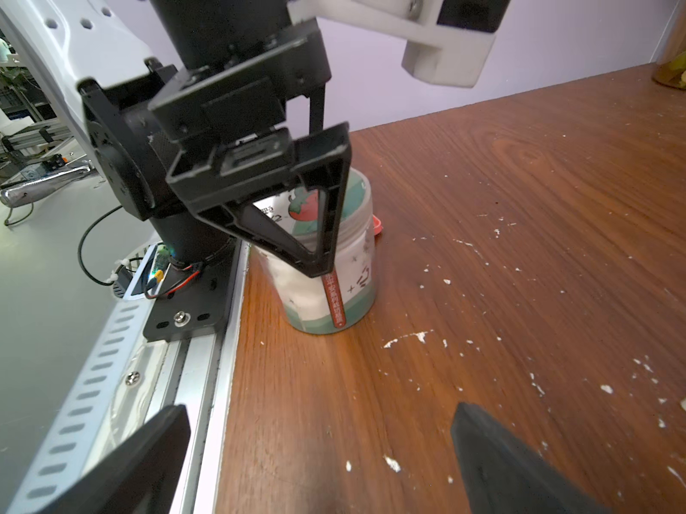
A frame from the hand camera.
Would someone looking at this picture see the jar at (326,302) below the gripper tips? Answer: No
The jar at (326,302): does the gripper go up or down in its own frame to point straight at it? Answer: Down
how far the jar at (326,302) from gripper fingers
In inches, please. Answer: About 4.5 in
